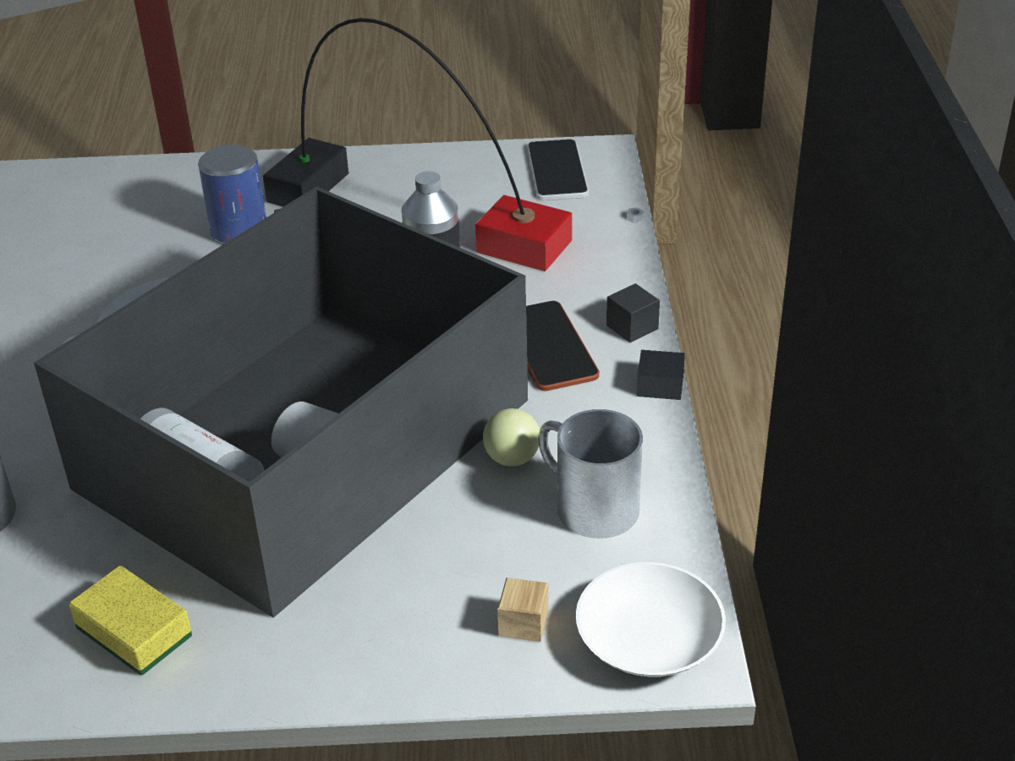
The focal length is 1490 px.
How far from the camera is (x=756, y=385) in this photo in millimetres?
3082

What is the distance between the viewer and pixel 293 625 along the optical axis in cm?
140.7

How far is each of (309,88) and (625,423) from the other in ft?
9.404

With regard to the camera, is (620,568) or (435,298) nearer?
(620,568)

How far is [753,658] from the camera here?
2522mm

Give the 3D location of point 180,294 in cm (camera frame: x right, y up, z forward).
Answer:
(-34.7, 9.1, 157.6)

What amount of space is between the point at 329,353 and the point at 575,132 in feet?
7.564

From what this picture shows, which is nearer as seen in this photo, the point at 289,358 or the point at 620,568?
the point at 620,568

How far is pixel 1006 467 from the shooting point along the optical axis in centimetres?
135.1

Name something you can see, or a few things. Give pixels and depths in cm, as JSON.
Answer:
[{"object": "ball", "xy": [511, 437], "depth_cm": 153.2}]

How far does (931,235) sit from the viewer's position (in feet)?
5.068

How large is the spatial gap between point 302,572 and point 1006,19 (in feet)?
7.044

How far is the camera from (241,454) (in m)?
1.495

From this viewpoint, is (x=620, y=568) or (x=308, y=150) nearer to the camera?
(x=620, y=568)

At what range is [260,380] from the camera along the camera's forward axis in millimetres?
1689

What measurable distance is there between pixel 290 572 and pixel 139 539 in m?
0.191

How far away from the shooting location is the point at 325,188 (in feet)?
6.535

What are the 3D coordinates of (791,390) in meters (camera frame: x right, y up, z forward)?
(0.436, -0.015, 2.285)
